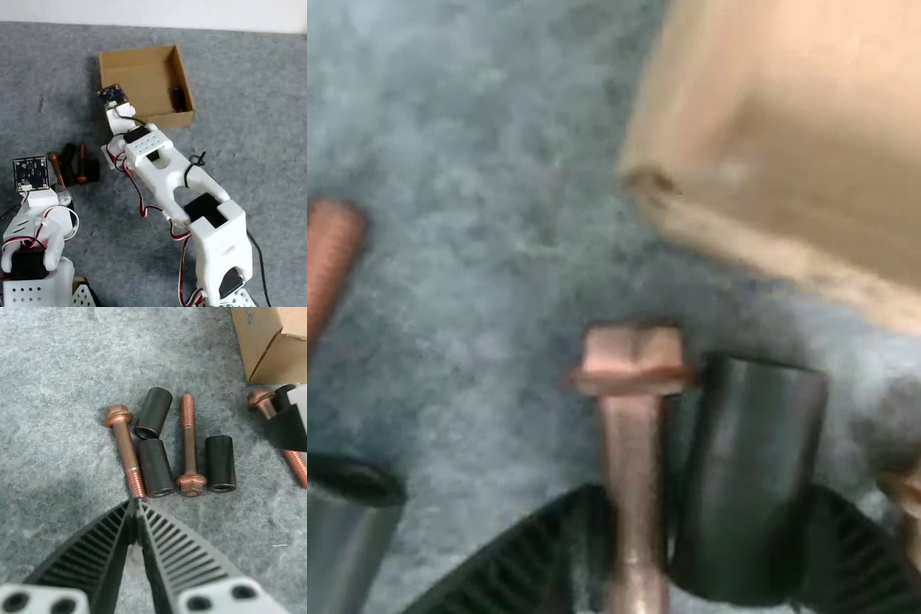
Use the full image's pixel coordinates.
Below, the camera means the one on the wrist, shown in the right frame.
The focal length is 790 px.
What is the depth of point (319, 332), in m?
0.12
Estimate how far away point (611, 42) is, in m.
0.12
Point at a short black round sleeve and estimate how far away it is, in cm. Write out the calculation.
Location: (746, 471)
Endpoints: (726, 602), (765, 359)
Apparent size = sqrt((765 - 726)**2 + (602 - 359)**2) = 246 px
True size ~ 3.5 cm
Depth = focal length * true size / apparent size = 790 * 3.5 / 246 = 11.2 cm
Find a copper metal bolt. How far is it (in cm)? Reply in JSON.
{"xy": [628, 541], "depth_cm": 11.7}
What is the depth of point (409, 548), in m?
0.13
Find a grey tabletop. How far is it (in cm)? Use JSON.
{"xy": [445, 48], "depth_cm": 12.1}
